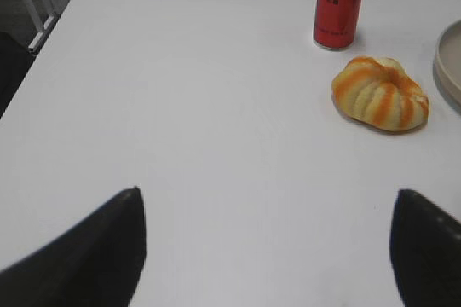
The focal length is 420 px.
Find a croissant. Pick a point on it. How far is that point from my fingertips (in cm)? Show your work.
Where the fingertips would meet: at (267, 223), depth ≈ 12.0 cm
Croissant: at (373, 91), depth ≈ 44.4 cm
Forward = object depth - fingertip depth = 44.4 - 12.0 = 32.4 cm
Right of the fingertips ≈ 11.8 cm
Down from the fingertips ≈ -5.2 cm
Straight-line distance = √(forward² + right² + down²) = √(32.4² + 11.8² + (-5.2)²) = 34.9 cm
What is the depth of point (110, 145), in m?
0.447
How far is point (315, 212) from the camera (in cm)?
38.7
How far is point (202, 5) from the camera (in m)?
0.636
